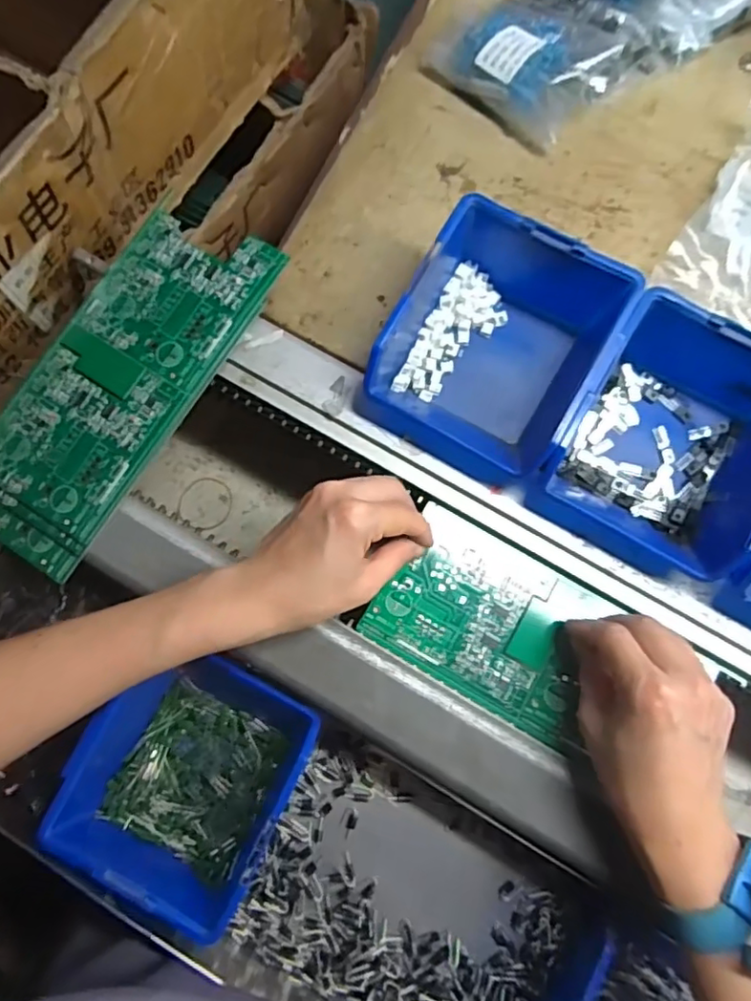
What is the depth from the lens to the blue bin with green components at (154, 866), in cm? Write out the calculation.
Edge pixels: (244, 670), (119, 900)
Real size across the view: about 16.1 cm
Size in pixels = sqrt((244 - 119)^2 + (900 - 670)^2) = 262 px
Focal length: about 610 px
Distance = focal length * real size / size in pixels = 610 * 16.1 / 262 = 37.5 cm
